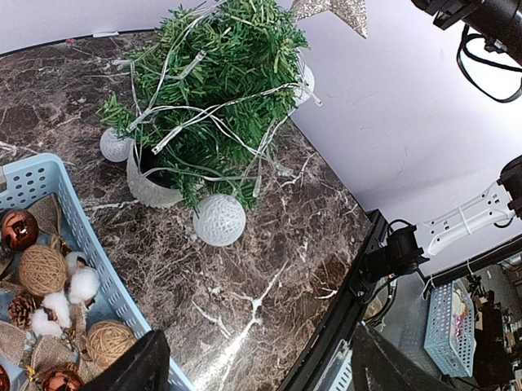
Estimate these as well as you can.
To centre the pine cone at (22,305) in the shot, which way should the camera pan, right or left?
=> Left
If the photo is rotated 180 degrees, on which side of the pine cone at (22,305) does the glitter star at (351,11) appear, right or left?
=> Left
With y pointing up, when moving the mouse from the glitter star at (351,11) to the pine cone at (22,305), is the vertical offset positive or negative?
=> Negative
